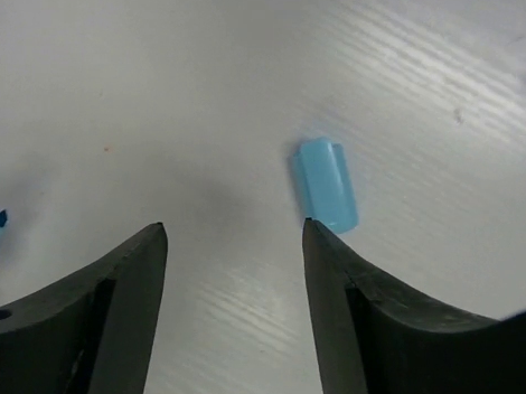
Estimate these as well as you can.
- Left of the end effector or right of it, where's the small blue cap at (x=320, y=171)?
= right
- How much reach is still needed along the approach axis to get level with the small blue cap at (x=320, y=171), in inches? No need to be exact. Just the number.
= 2
